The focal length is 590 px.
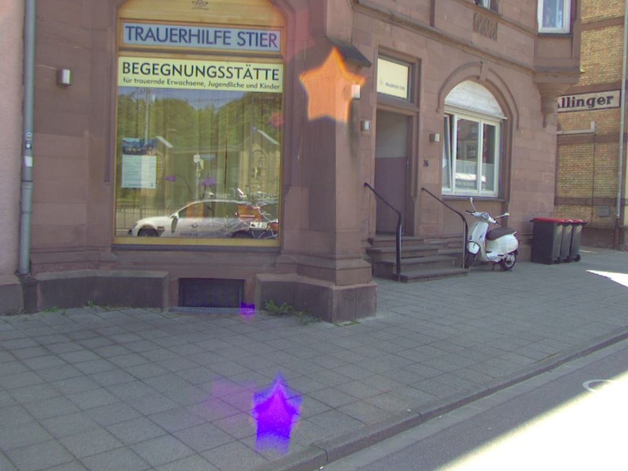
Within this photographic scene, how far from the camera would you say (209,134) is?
7628 millimetres

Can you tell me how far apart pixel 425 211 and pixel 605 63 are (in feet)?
42.4

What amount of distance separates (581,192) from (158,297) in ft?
60.9

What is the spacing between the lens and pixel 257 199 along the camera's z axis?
7806 mm

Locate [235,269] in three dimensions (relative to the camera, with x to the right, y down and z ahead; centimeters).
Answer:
(-96, 40, 707)

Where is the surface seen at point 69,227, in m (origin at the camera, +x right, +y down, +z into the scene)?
(-2.84, -0.08, 6.62)

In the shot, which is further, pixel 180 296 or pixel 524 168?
pixel 524 168

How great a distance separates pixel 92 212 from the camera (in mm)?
6787

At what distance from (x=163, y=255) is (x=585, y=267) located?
10331 mm

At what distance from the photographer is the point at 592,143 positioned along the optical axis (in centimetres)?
2124

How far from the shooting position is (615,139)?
68.0 ft

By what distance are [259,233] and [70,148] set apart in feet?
8.17

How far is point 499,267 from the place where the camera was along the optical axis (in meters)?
12.8

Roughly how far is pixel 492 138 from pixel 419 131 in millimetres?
3773

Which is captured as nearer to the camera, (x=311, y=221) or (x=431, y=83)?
(x=311, y=221)

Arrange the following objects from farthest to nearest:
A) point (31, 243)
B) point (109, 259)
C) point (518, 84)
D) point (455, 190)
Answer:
point (518, 84) > point (455, 190) > point (109, 259) > point (31, 243)

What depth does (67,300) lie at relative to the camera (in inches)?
253

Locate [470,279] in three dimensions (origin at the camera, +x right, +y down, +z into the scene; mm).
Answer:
(2674, 721, 10552)

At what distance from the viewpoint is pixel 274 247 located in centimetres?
736

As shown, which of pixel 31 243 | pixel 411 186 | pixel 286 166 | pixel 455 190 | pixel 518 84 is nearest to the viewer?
pixel 31 243

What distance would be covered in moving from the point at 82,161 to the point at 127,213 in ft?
3.64

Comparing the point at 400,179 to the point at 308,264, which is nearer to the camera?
the point at 308,264

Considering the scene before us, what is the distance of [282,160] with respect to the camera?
7.39 meters
